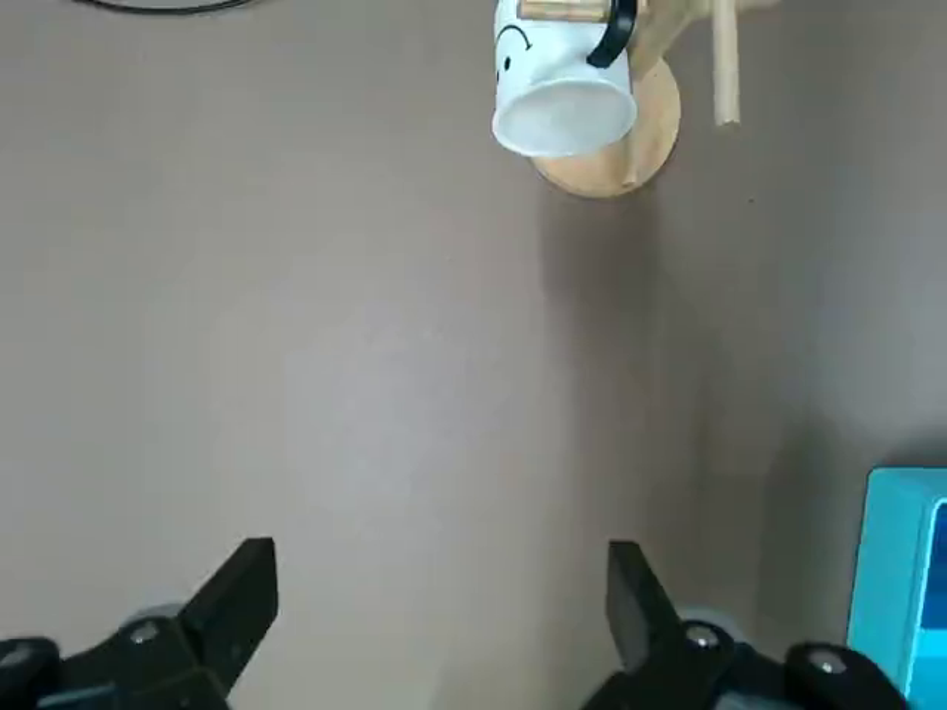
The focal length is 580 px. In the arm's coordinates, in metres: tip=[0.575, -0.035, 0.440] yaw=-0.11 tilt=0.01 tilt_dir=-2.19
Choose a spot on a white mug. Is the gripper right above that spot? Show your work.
White mug: pixel (564, 107)
Where the gripper would land: (478, 353)
Offset right in the picture ≈ 0.060 m
Offset up in the picture ≈ 0.184 m
Picture right, in the arm's axes = (cos(yaw), sin(yaw)) = (cos(-0.11), sin(-0.11)) = (0.994, -0.110)
Picture up, in the arm's axes = (-sin(yaw), cos(yaw)) = (0.110, 0.994)
Move = offset right * picture right + offset up * picture up = 0.060 * (0.994, -0.110) + 0.184 * (0.110, 0.994) = (0.080, 0.176) m
Goal = tip + move = (0.575, -0.035) + (0.080, 0.176) = (0.655, 0.141) m
Length of the move = sqrt(0.080^2 + 0.176^2) = 0.193 m
Lined up (within 0.02 m)? 0.193 >= 0.02, so no
